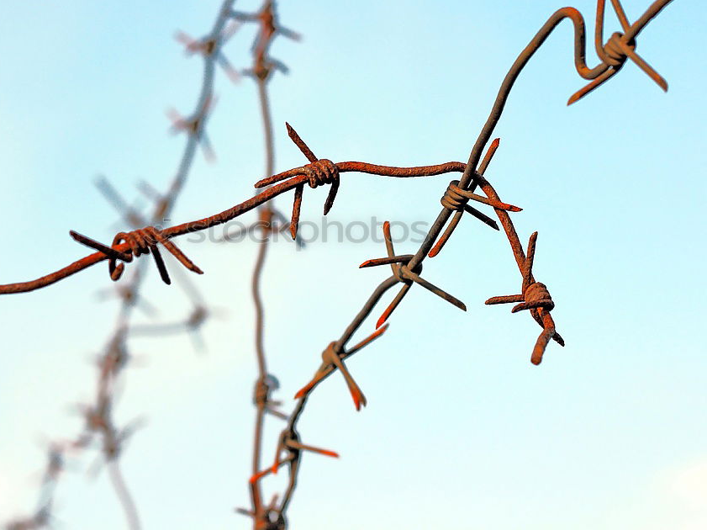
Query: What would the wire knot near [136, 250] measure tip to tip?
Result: 3.6 cm
